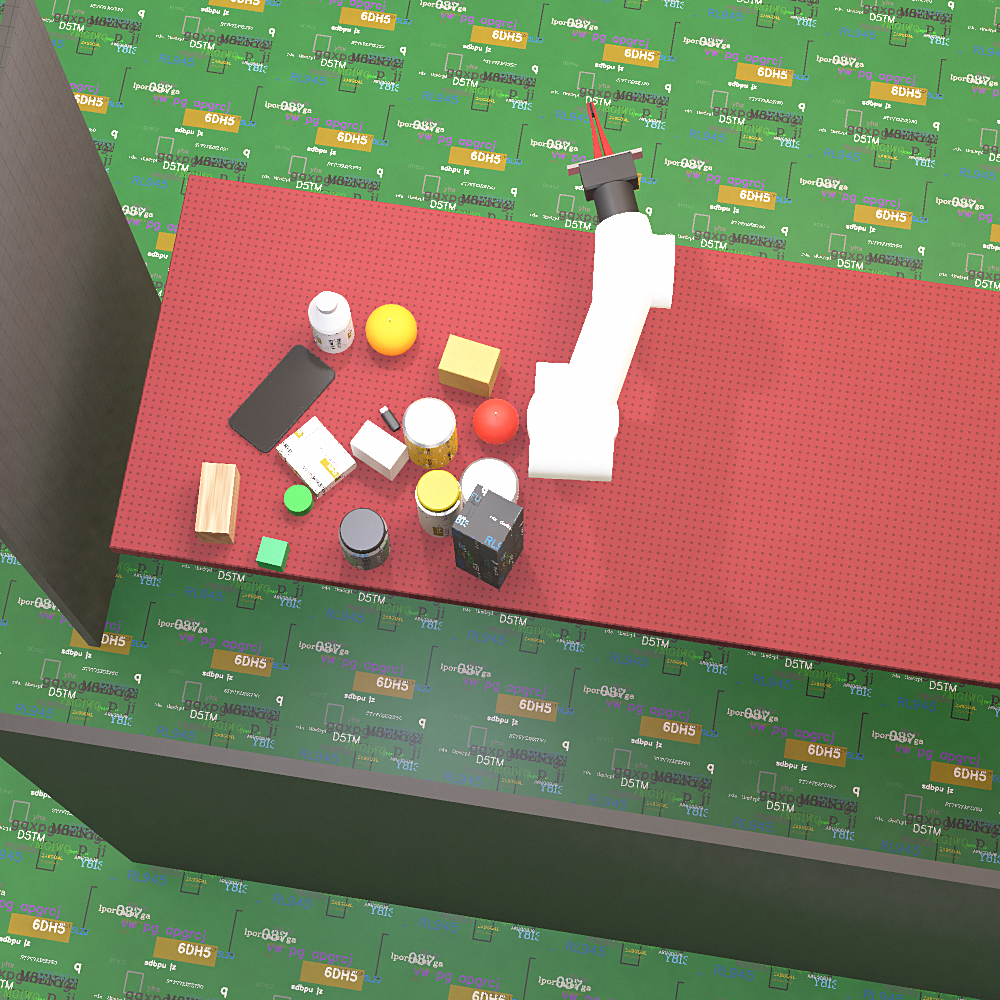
**Question:** Checking: how far is the cap at (298, 500) from my camera right now?
**Answer:** about 3.33 m

**Question:** please estimate depth for pixel (428, 612)
**Answer:** about 4.04 m

**Question:** Is it the plug at (390, 419) or pixel (667, 805) that's farther from the camera?
**Answer:** pixel (667, 805)

